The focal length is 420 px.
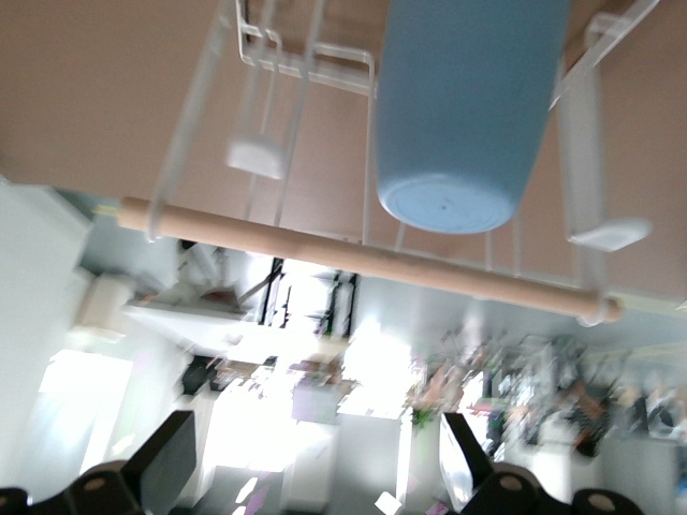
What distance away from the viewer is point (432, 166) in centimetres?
16.4

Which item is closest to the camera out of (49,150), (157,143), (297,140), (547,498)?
(547,498)

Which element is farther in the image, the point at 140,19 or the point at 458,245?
the point at 458,245

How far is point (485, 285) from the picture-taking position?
201mm

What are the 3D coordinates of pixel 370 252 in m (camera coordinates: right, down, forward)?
(0.011, -0.004, 0.191)

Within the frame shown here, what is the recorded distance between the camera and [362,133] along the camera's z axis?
377 millimetres

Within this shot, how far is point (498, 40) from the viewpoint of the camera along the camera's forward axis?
0.172m

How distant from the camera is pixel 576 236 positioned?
0.627 ft

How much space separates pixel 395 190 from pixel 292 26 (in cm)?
17.1

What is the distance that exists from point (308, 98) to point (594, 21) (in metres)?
0.202

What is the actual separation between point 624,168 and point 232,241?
36.5cm

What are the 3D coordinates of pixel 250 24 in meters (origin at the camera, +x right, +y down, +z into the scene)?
(-0.065, -0.161, 0.279)

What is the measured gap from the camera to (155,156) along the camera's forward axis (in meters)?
0.462

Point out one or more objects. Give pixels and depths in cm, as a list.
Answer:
- wooden dowel (365, 258): 19.0 cm
- cup (469, 113): 16.4 cm

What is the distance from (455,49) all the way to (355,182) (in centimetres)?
28.8

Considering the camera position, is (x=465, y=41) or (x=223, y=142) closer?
(x=465, y=41)

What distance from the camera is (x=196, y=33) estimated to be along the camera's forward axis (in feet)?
0.970

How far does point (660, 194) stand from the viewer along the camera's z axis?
40.6cm
